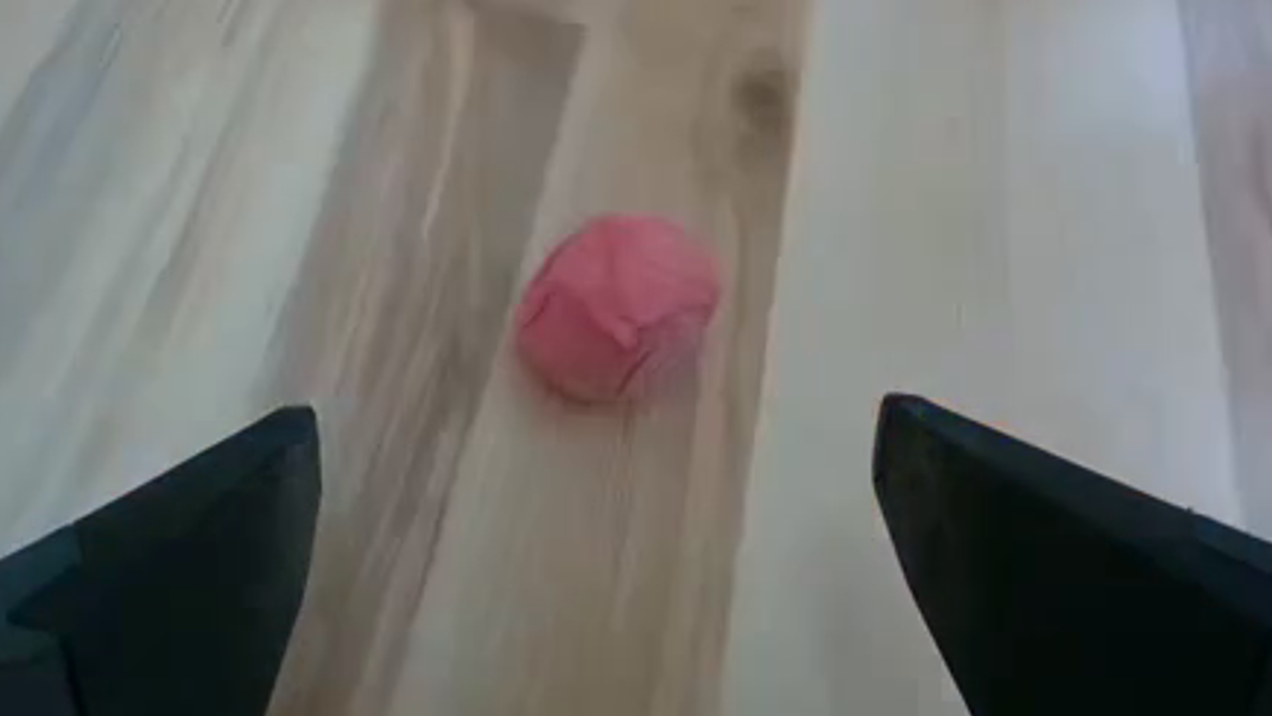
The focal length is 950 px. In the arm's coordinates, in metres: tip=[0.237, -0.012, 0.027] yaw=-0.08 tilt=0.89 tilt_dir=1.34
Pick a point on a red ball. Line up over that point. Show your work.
Red ball: pixel (618, 308)
Going straight down, the gripper lands at: (531, 527)
Error right in the picture ≈ 0.008 m
Error up in the picture ≈ 0.026 m
Picture right, in the arm's axes = (cos(yaw), sin(yaw)) = (cos(-0.08), sin(-0.08)) = (0.997, -0.080)
Picture up, in the arm's axes = (-sin(yaw), cos(yaw)) = (0.080, 0.997)
Move = error right · picture right + error up · picture up = 0.008 · (0.997, -0.080) + 0.026 · (0.080, 0.997) = (0.010, 0.025) m
Target = tip + move = (0.237, -0.012) + (0.010, 0.025) = (0.247, 0.013) m
Length of the move = √(0.010² + 0.025²) = 0.027 m
Lined up before moving (within 0.02 m)? 0.027 ≥ 0.02, so no
